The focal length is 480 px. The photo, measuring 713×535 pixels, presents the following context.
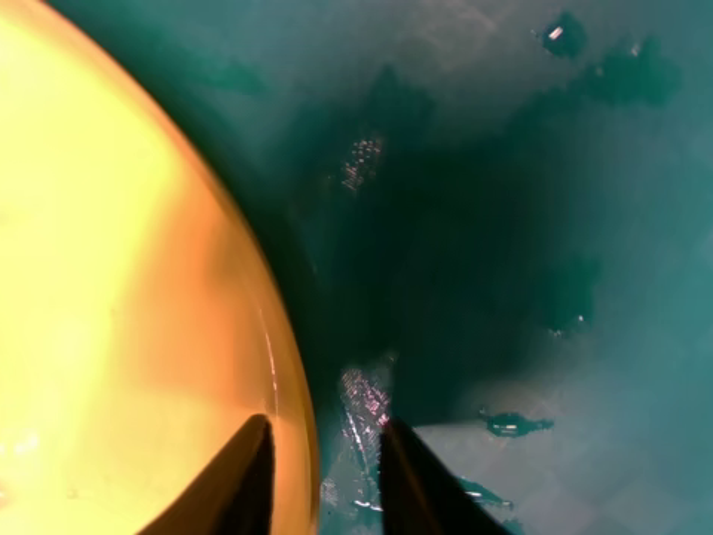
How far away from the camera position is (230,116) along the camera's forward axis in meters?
0.09

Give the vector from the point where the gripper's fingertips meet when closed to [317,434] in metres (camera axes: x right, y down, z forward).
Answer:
(-0.002, 0.003, 0.014)

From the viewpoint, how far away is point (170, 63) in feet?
0.30

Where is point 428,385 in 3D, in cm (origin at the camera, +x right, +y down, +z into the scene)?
(1.5, 2.5, 10.3)

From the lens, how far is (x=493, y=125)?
3.46 inches

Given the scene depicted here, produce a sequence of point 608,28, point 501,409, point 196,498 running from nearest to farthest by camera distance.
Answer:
point 196,498, point 608,28, point 501,409

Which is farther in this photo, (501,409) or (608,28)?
(501,409)

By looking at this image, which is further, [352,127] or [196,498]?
[352,127]

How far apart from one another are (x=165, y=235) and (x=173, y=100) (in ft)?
0.09

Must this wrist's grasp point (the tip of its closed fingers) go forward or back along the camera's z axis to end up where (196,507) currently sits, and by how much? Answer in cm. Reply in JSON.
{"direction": "back", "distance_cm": 3.6}

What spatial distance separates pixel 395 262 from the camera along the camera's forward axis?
0.10 metres

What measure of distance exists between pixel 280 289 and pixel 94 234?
0.141 feet

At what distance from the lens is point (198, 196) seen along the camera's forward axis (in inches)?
3.85

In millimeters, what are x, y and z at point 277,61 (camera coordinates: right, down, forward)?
(-15, -39, 89)

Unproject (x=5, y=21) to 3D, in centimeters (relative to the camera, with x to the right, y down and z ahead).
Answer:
(-7.1, -5.0, 9.2)

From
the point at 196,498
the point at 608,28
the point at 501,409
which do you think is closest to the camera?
the point at 196,498

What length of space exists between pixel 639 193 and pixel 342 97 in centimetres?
5.6

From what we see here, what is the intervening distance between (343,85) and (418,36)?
0.050 ft

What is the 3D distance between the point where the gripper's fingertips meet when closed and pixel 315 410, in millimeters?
13

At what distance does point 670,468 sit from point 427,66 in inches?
3.67

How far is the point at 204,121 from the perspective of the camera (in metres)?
0.09

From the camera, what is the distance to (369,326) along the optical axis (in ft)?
0.33

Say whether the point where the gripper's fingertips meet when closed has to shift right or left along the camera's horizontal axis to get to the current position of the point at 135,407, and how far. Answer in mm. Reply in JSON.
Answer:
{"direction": "left", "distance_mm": 46}

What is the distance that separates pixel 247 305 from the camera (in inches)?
4.06

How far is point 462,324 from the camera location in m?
0.10
